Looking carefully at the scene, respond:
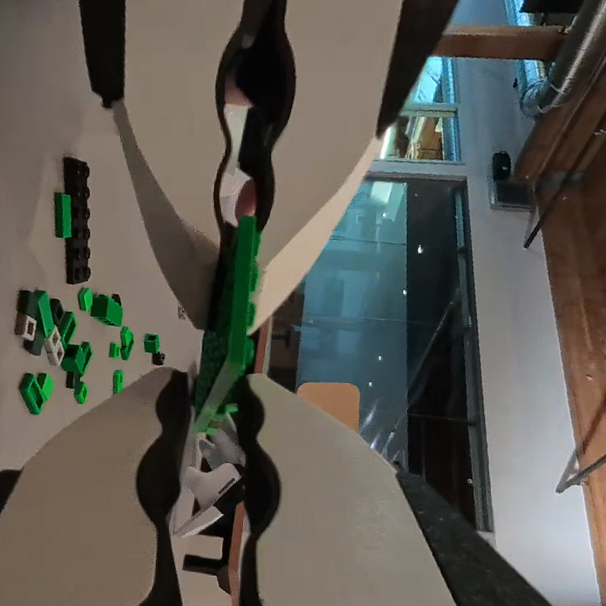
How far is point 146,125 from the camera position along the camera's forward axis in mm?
131

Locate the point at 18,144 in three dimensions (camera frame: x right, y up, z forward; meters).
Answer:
(-0.095, 0.051, 0.182)

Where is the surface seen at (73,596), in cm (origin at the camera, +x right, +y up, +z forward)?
(-3.0, -3.8, 6.2)

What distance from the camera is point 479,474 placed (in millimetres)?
4340

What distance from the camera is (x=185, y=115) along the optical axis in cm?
13.3

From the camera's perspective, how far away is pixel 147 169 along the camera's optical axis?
0.131m

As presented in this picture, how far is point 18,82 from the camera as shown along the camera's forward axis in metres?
0.181

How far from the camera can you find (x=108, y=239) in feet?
0.906

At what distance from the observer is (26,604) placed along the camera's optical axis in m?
0.059

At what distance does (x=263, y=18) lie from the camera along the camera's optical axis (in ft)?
0.546

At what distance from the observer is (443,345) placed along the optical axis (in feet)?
16.812
